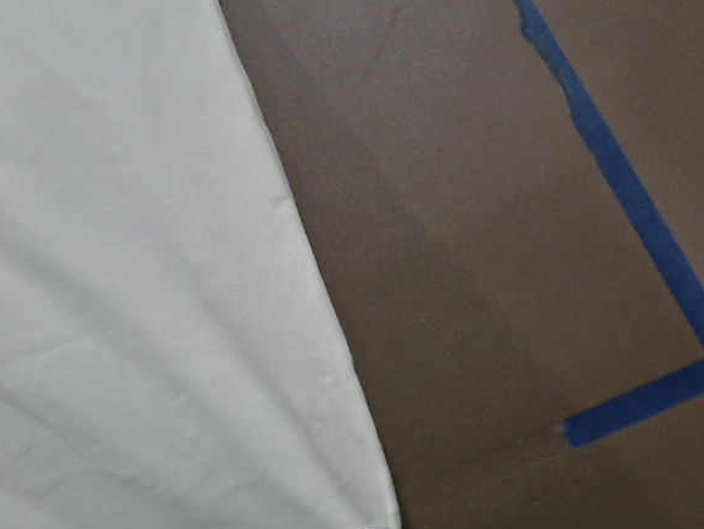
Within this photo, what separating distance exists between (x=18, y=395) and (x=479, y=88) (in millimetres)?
223

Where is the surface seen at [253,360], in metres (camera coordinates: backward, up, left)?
(-0.213, -0.036, 0.037)

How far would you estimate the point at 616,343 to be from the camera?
0.197 meters

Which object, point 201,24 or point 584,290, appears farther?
point 201,24

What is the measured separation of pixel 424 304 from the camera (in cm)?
21.1

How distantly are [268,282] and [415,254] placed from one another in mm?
58

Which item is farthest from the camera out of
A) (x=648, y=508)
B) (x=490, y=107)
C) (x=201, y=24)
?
(x=201, y=24)

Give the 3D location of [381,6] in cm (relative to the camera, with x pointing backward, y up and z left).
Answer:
(-23.4, 10.7, -1.2)

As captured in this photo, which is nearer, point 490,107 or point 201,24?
point 490,107

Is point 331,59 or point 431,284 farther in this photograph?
point 331,59

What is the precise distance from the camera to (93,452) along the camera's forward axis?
219mm

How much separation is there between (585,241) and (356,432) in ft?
0.350

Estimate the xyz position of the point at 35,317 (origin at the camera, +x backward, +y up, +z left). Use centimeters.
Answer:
(-23.3, -2.2, 13.2)

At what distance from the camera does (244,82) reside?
0.237 meters

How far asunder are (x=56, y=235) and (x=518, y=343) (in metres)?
0.193

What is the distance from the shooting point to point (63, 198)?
242 mm

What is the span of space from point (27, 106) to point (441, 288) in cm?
20.2

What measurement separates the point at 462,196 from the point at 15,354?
193 mm

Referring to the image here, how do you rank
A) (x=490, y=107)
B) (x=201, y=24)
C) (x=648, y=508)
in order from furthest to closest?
(x=201, y=24), (x=490, y=107), (x=648, y=508)

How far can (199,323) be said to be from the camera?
22.2 cm

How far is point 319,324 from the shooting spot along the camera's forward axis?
0.211 meters

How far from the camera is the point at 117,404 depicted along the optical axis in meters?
0.221

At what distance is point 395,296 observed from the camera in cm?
21.3
